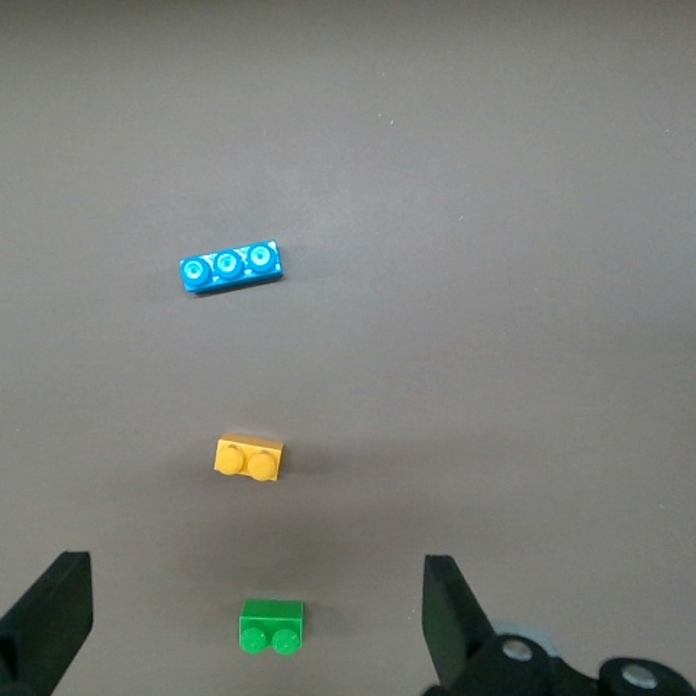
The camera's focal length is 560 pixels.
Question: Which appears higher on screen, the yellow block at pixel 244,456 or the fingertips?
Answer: The yellow block at pixel 244,456 is higher in the photo.

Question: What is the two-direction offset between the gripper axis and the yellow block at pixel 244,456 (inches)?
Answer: The alignment correction needed for the yellow block at pixel 244,456 in the gripper frame is 1.6 in to the left and 2.7 in down.

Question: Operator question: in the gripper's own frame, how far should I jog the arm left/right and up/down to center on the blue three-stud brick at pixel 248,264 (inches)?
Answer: You'd move 1.4 in to the left and 4.5 in up.

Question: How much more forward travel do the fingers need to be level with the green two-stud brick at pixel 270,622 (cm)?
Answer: 37.1 cm ahead.

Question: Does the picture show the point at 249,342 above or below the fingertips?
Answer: The point at 249,342 appears above the fingertips in the picture.

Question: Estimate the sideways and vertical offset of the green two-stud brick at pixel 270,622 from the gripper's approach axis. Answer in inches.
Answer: To center the green two-stud brick at pixel 270,622 on the tool axis, the gripper moves 0.6 in to the left and 9.3 in down.

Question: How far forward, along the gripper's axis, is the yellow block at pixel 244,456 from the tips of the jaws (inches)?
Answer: Looks like 14.8 in.

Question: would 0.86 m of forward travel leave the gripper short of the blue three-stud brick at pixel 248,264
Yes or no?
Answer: no

